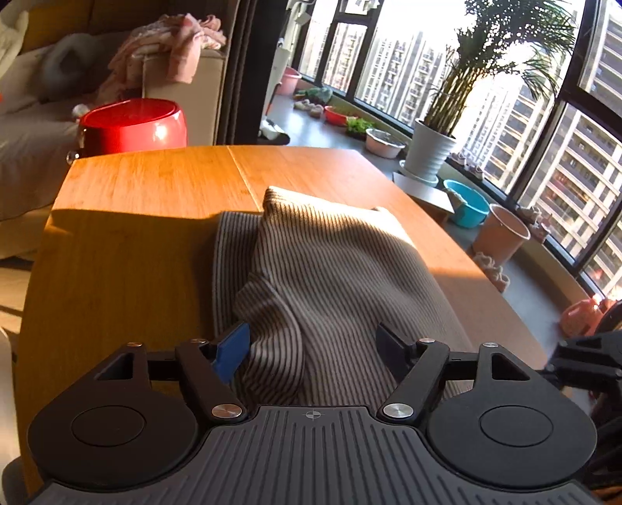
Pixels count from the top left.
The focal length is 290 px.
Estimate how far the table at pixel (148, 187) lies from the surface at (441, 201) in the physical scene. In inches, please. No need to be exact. 51in
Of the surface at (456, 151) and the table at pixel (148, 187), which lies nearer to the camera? the table at pixel (148, 187)
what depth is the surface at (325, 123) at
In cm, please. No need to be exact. 249cm
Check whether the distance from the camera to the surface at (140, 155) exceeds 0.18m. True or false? true
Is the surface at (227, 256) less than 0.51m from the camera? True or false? true
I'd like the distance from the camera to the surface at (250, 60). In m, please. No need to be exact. 1.05m
